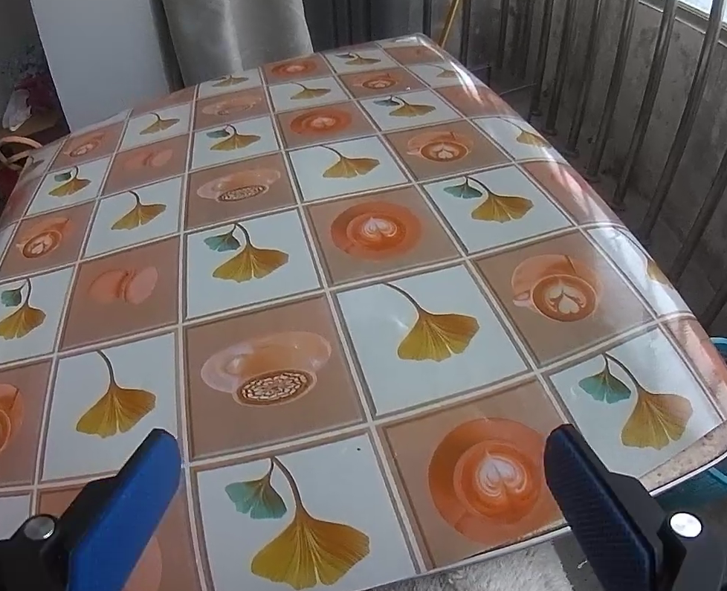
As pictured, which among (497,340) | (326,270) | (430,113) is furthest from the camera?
(430,113)

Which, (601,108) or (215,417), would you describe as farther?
(601,108)

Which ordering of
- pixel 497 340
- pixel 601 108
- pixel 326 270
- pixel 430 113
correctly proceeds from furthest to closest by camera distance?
pixel 601 108 > pixel 430 113 > pixel 326 270 > pixel 497 340

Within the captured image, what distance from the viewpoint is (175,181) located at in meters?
0.405

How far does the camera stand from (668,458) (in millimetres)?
195

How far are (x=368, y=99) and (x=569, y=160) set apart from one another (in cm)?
105.8

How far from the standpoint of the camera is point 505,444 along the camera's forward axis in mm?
215

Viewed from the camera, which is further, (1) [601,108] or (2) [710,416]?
(1) [601,108]

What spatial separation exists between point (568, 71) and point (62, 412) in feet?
5.154

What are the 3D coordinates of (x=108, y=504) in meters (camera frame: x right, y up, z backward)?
(-0.050, -0.041, -0.073)

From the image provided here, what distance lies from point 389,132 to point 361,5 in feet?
2.212

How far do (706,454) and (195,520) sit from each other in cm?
27.5

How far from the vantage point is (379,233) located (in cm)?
33.6

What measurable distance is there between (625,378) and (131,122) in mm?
609

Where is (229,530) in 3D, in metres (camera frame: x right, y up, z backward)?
(-0.063, -0.111, -0.189)

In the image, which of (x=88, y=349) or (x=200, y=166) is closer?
(x=88, y=349)

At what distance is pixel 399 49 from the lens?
25.85 inches

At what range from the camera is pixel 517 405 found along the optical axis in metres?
0.230

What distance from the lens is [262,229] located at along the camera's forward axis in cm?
34.3

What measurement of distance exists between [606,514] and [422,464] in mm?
143

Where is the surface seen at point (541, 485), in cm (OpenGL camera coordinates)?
(8.7, -9.3, -19.8)

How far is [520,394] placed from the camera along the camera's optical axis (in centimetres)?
23.5

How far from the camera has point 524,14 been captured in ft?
4.602
